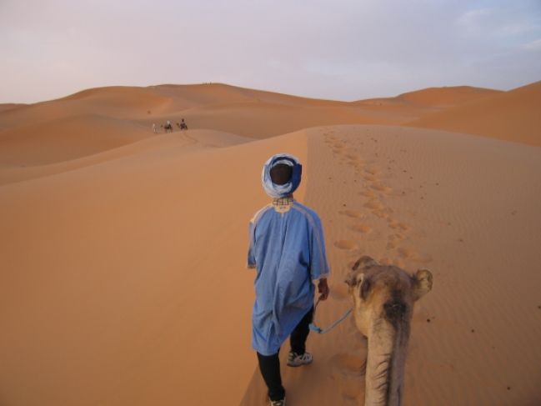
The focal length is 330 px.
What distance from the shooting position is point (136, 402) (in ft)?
8.60

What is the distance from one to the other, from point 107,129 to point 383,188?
84.0 feet

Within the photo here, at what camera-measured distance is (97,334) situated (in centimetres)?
353

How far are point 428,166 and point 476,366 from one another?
5095mm

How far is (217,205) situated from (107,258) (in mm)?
1867

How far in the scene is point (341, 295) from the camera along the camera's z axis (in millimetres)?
3193

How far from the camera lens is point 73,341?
3.54m

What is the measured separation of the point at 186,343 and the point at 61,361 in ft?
4.50

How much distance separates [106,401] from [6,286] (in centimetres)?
338

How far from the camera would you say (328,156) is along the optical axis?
6948mm

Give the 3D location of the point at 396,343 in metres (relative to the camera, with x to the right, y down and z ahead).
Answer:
(0.45, 0.51, 1.20)

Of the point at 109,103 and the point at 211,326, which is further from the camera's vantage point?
the point at 109,103

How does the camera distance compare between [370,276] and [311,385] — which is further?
[311,385]

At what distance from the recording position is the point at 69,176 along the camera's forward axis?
985cm

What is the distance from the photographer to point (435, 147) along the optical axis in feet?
27.2

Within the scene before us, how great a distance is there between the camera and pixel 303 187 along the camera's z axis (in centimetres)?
530

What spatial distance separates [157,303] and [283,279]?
2.33 metres

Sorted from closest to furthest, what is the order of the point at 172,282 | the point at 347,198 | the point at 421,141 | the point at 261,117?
the point at 172,282 → the point at 347,198 → the point at 421,141 → the point at 261,117

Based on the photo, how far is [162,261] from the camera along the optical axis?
4576 millimetres

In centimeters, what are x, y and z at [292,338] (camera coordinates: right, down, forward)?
(16, 100, 246)

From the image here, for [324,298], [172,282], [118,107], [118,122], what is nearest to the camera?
[324,298]

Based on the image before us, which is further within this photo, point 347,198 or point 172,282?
point 347,198

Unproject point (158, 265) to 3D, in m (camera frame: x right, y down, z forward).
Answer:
(-1.51, 0.84, 4.50)
